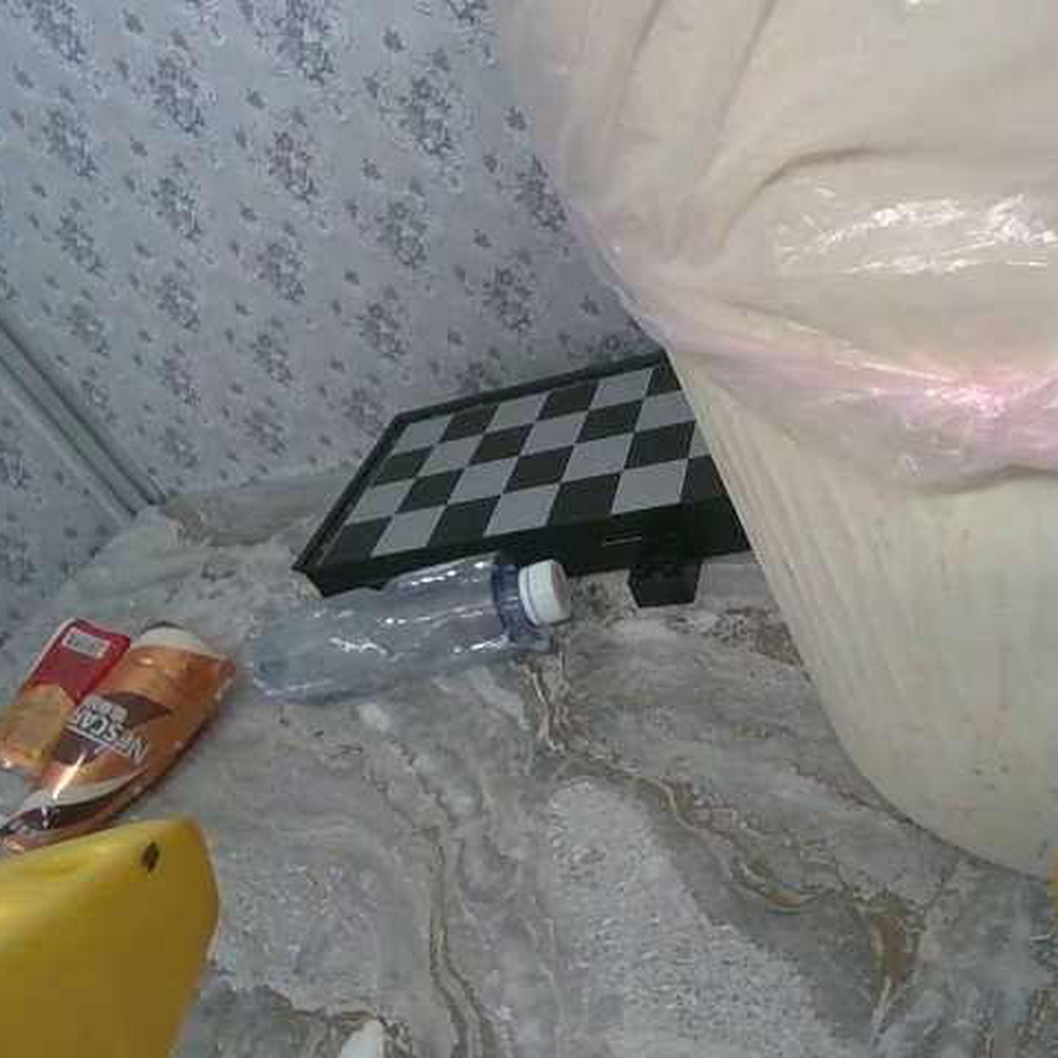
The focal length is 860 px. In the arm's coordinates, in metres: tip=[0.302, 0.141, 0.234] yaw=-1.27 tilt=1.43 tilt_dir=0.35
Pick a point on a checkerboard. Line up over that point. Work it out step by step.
Checkerboard: pixel (536, 474)
Where the gripper would land: below the image
Error right in the image ≈ -0.116 m
Error up in the image ≈ 0.400 m
Image right, in the arm's axes = (cos(yaw), sin(yaw)) = (cos(-1.27), sin(-1.27)) = (0.296, -0.955)
Image up, in the arm's axes = (-sin(yaw), cos(yaw)) = (0.955, 0.296)
Move = error right * image right + error up * image up = -0.116 * (0.296, -0.955) + 0.400 * (0.955, 0.296) = (0.348, 0.229) m
Goal = tip + move = (0.302, 0.141) + (0.348, 0.229) = (0.650, 0.370) m
Length of the move = sqrt(0.348^2 + 0.229^2) = 0.417 m
Already lined up (within 0.02 m)? 0.417 >= 0.02, so no
